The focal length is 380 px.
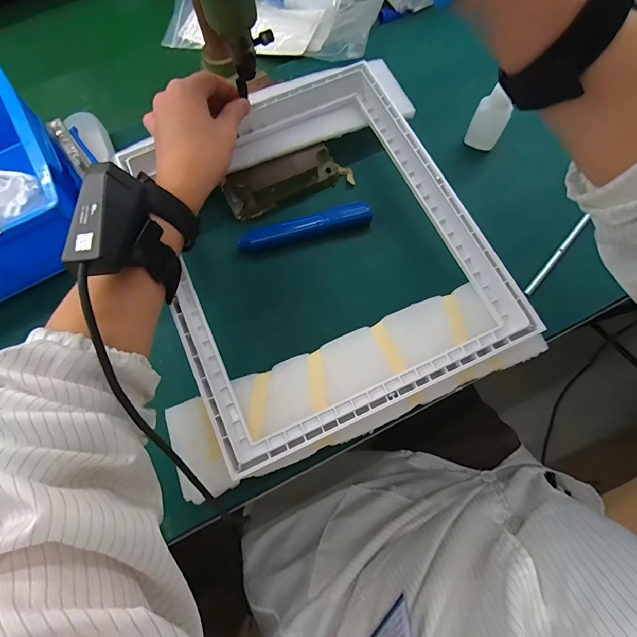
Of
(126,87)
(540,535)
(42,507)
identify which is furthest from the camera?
(126,87)

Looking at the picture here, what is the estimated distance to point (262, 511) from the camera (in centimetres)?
55.5

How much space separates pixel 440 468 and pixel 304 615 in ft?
0.802

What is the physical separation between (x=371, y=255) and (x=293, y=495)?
374 mm

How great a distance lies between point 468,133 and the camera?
430 mm

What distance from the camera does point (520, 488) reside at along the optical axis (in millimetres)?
447

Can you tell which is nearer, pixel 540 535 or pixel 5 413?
pixel 5 413

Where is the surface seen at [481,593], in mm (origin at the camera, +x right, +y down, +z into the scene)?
(129, 218, 298)

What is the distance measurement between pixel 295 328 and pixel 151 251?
155mm

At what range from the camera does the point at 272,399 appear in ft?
1.062

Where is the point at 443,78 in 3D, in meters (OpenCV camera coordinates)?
(0.141, -0.271, 0.425)

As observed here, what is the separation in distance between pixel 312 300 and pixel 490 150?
27.3 cm

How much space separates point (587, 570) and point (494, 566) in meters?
0.088

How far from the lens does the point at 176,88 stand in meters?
0.309

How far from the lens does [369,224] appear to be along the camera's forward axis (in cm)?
41.5

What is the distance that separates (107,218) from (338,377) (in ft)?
0.678

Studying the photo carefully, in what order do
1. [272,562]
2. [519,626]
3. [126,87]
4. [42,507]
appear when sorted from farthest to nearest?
1. [126,87]
2. [272,562]
3. [519,626]
4. [42,507]

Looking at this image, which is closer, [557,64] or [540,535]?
[557,64]

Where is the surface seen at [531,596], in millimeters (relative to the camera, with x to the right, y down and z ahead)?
(148, 193, 261)

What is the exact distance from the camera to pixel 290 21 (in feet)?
1.602

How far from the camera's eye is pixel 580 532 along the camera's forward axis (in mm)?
284

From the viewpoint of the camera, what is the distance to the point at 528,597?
259 millimetres

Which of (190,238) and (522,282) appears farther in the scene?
(522,282)
